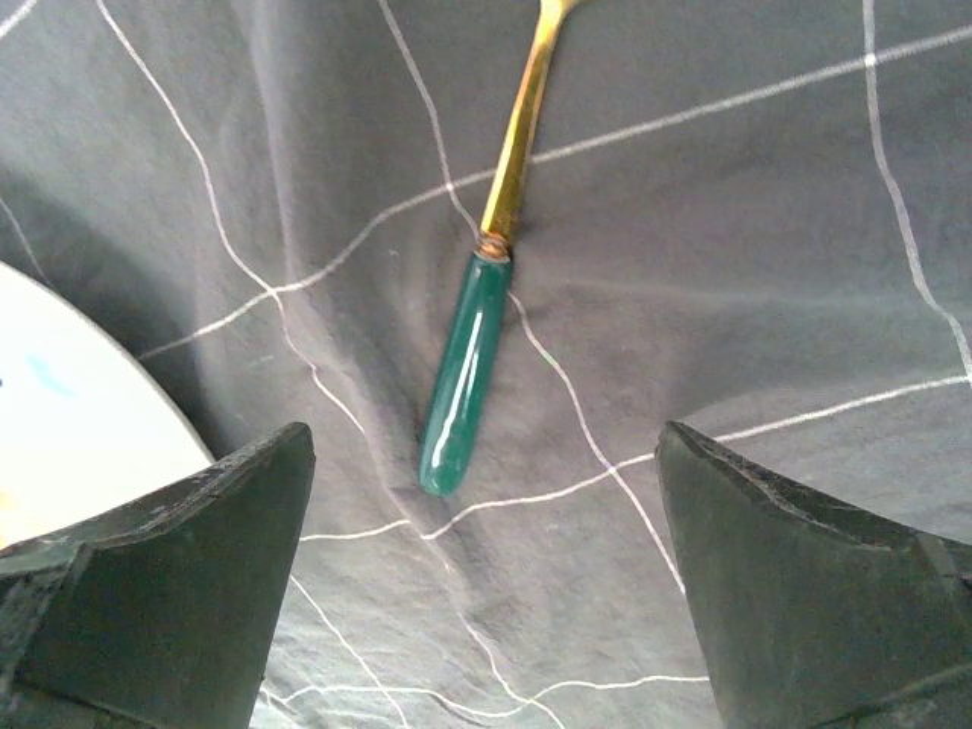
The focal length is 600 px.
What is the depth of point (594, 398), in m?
0.164
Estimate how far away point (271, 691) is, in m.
0.326
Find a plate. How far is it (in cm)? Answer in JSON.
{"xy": [93, 433], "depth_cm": 23.6}
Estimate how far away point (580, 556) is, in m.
0.197
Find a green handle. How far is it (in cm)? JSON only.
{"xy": [463, 368], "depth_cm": 16.6}
